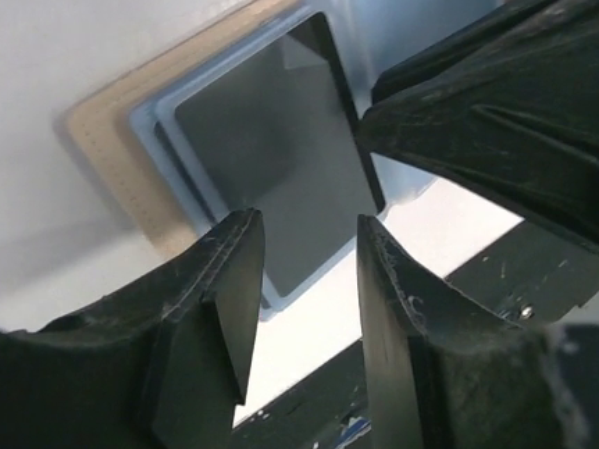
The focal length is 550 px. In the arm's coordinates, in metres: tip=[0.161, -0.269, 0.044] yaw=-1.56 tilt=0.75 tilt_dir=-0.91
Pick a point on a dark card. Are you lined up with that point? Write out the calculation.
Dark card: pixel (270, 163)
Going straight down, the gripper lands at: (256, 180)
Gap right in the image ≈ 0.005 m
Gap up in the image ≈ 0.004 m
Image right, in the arm's axes = (cos(yaw), sin(yaw)) = (cos(-1.56), sin(-1.56)) = (0.011, -1.000)
Image up, in the arm's axes = (-sin(yaw), cos(yaw)) = (1.000, 0.011)
Move = gap right × image right + gap up × image up = 0.005 × (0.011, -1.000) + 0.004 × (1.000, 0.011) = (0.004, -0.005) m
Target = tip + move = (0.161, -0.269) + (0.004, -0.005) = (0.165, -0.274) m
Length of the move = √(0.004² + (-0.005)²) = 0.006 m
Lined up (within 0.02 m)? 0.006 < 0.02, so yes
